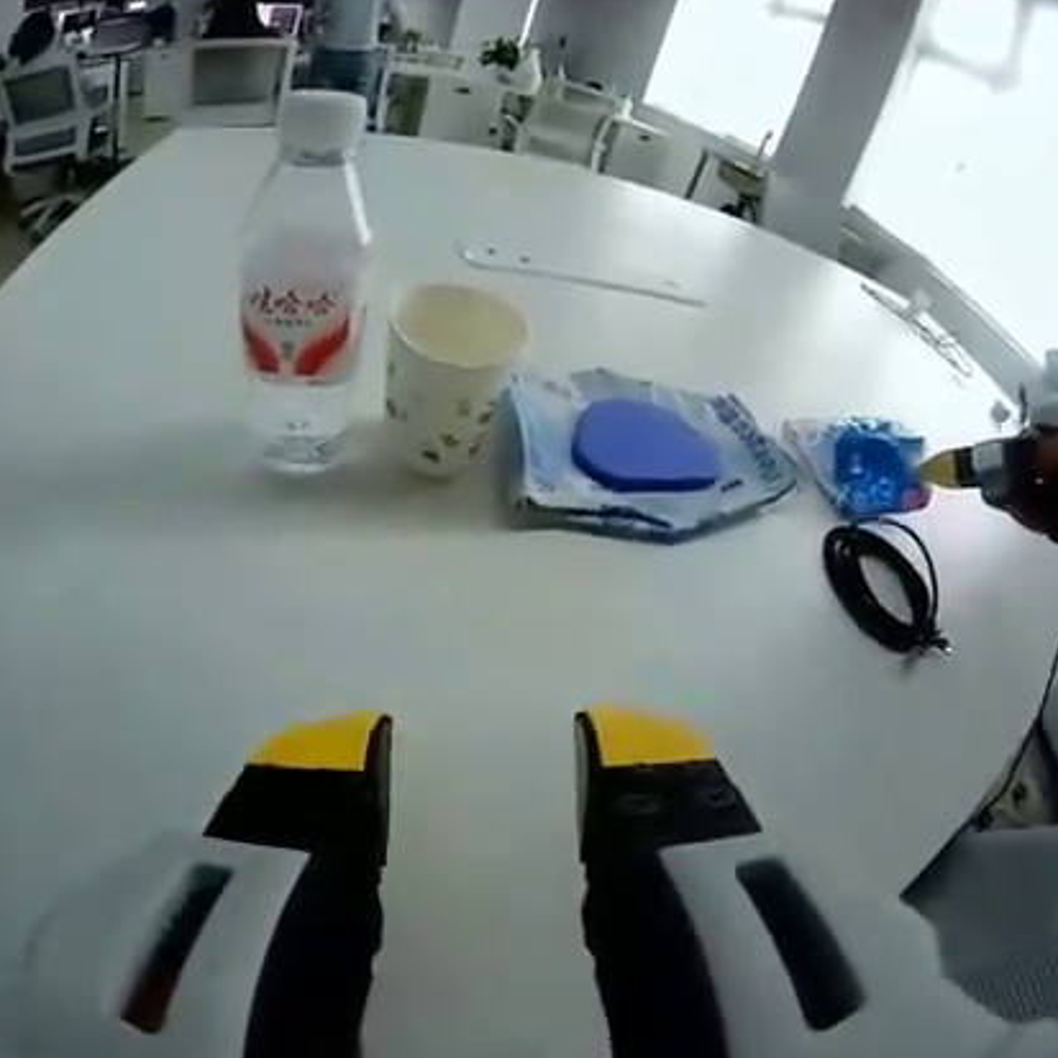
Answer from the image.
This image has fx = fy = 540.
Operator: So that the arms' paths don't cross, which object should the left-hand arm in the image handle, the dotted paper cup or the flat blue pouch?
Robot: The dotted paper cup.
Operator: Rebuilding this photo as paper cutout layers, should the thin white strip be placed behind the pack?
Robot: Yes.
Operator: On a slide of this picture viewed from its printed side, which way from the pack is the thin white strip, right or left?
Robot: Left.
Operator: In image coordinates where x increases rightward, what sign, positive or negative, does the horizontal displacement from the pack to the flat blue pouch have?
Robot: Negative.
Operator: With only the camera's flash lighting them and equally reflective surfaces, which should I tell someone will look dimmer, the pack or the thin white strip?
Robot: The thin white strip.
